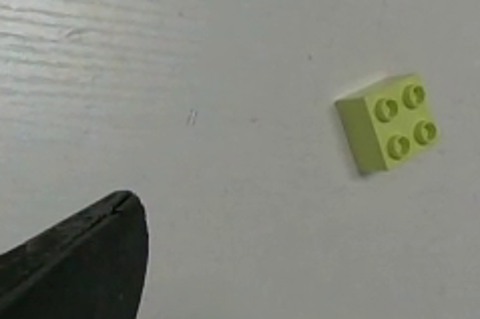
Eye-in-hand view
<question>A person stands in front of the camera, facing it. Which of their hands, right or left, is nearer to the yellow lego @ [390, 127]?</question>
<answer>left</answer>
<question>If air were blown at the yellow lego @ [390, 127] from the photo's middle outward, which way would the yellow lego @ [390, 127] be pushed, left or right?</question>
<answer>right</answer>
